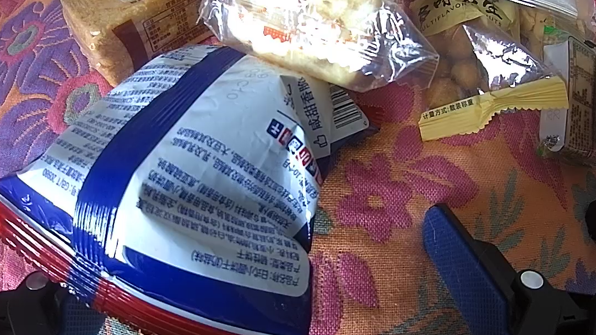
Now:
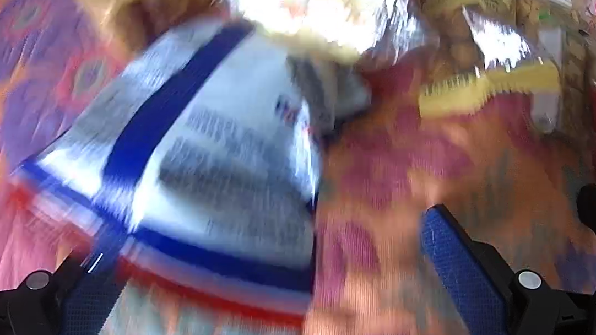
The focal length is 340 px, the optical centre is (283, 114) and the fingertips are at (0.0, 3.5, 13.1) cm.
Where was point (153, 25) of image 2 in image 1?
[145, 48]
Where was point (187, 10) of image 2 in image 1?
[178, 32]
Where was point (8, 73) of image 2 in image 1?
[2, 96]
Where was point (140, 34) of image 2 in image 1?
[130, 57]
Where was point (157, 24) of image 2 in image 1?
[148, 46]
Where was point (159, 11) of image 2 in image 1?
[150, 33]
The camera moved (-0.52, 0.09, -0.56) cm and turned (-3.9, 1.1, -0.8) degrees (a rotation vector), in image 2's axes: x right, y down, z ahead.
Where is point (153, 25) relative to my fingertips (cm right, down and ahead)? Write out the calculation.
Match in image 1: (145, 48)
Lens distortion: significant, but it mostly cancels in the depth
Corrected for the turn = (145, 48) rotated by (3.9, -1.1, 0.8) degrees = (136, 21)
Shift in x = 136 − 153 = -17 px
Pixels from centre = 136 − 283 = -147 px
Depth = (focal length × move right − pixels from centre × move ahead) / shift = (340 × (-0.52) − (-147) × (-0.56)) / (-17) = (-176.8 − 82.32) / (-17) = -259.12 / (-17) = 15.2 cm
Right of the camera ≈ -6.3 cm
Down from the camera ≈ -4.3 cm
From the fingertips = (right, down, depth) − fingertips = (-6.3, -4.3, 15.2) − (0.0, 3.5, 13.1) = (-6.3, -7.8, 2.1) cm
Between the fingers? no
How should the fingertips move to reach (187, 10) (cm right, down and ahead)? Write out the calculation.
Match in image 1: (178, 32)
Lens distortion: small
Corrected for the turn = (178, 32) rotated by (3.9, -1.1, 0.8) degrees = (170, 5)
Shift in x = 170 − 187 = -17 px
Pixels from centre = 170 − 283 = -113 px
Depth = (focal length × move right − pixels from centre × move ahead) / shift = (340 × (-0.52) − (-113) × (-0.56)) / (-17) = (-176.8 − 63.28) / (-17) = -240.08 / (-17) = 14.1 cm
Right of the camera ≈ -4.3 cm
Down from the camera ≈ -4.6 cm
From the fingertips = (right, down, depth) − fingertips = (-4.3, -4.6, 14.1) − (0.0, 3.5, 13.1) = (-4.3, -8.1, 1.0) cm
Between the fingers? no
